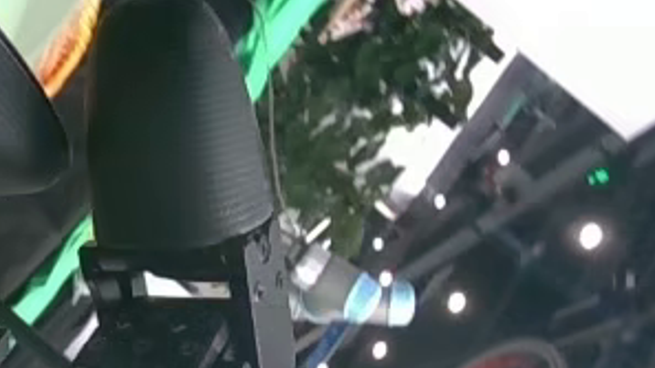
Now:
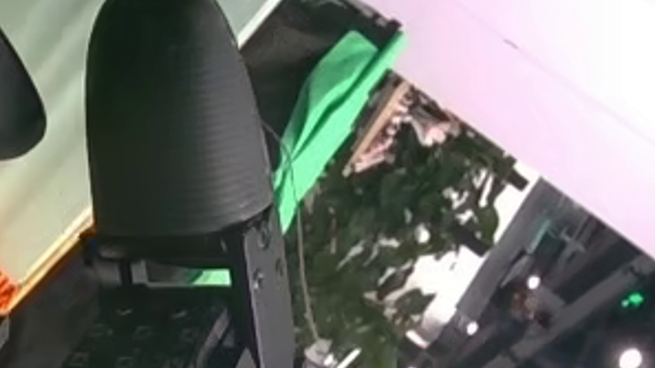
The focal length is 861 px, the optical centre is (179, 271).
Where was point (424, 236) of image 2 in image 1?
[398, 108]
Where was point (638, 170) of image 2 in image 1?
[613, 46]
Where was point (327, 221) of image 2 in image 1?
[301, 89]
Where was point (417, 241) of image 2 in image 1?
[391, 112]
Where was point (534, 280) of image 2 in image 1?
[504, 156]
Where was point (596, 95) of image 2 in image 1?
out of view
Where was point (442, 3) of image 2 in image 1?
out of view
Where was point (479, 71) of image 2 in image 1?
out of view
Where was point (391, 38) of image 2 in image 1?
out of view
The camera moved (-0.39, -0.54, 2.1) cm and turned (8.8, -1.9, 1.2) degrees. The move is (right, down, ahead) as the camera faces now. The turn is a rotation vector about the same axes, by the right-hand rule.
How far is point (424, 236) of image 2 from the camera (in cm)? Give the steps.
Same point in image 1: (398, 108)
Lens distortion: small
Corrected for the turn = (398, 108) rotated by (-8.8, 1.9, -1.2) degrees = (423, 237)
Shift in x = 423 − 424 = -1 px, too small to triangulate
Depth by eye ≈ 456.5 cm
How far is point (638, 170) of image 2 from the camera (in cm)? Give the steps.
Same point in image 1: (613, 46)
Lens distortion: small
Corrected for the turn = (613, 46) rotated by (-8.8, 1.9, -1.2) degrees = (633, 171)
Shift in x = 633 − 638 = -5 px, too small to triangulate
Depth by eye ≈ 261.8 cm
